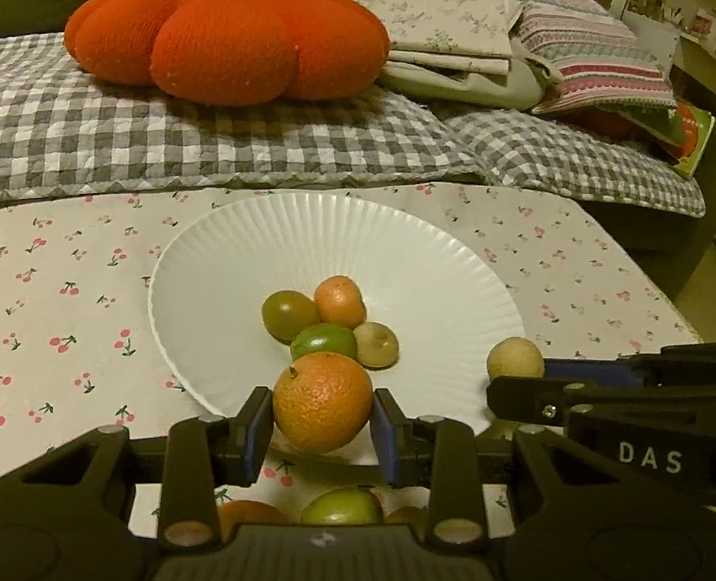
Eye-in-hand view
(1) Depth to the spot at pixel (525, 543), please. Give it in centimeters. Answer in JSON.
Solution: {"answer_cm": 5.6}
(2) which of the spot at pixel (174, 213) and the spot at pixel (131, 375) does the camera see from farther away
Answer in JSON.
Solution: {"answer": "spot at pixel (174, 213)"}
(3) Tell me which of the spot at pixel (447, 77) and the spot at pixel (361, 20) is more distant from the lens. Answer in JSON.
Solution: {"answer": "spot at pixel (447, 77)"}
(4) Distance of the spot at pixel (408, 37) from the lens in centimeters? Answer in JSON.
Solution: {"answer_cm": 58.1}
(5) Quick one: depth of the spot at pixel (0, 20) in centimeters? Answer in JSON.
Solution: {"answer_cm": 53.3}
